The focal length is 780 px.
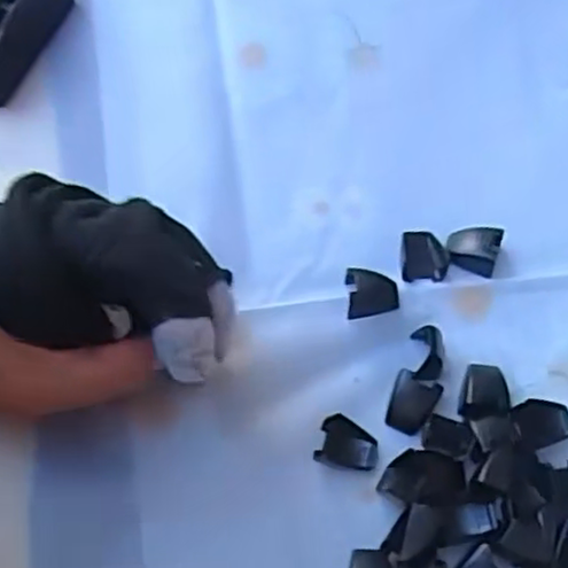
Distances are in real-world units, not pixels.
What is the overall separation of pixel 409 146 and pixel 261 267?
0.301ft

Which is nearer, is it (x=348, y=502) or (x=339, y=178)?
(x=348, y=502)

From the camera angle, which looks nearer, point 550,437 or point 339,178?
point 550,437

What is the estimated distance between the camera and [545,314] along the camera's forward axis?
1.091ft

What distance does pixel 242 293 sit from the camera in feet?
1.09

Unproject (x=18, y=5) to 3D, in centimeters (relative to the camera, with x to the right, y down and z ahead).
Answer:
(-11.5, -11.8, 36.2)

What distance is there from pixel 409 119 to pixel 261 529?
0.20 meters

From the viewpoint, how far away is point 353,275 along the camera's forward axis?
0.33 meters

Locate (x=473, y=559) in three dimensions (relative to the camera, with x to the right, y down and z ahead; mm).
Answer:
(72, 104, 284)

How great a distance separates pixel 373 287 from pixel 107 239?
4.70 inches

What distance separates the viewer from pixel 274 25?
39.0 cm

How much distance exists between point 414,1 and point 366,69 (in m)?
0.04

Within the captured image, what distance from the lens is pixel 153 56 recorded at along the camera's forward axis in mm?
382

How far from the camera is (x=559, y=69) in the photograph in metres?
0.39

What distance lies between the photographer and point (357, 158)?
36.8 centimetres

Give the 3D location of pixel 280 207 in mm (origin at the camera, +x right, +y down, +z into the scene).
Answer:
(-2, -32, 353)

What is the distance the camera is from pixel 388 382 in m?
0.32

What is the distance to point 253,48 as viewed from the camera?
38.7cm

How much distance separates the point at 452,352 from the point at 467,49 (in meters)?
0.15

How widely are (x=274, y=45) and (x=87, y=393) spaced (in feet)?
0.65
